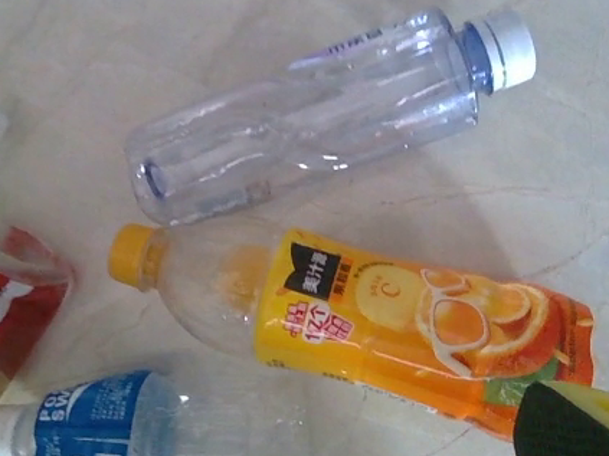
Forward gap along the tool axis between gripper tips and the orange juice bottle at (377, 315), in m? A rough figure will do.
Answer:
0.11
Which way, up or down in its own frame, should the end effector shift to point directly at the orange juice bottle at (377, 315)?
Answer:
down
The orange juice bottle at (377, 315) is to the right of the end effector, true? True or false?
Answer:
true
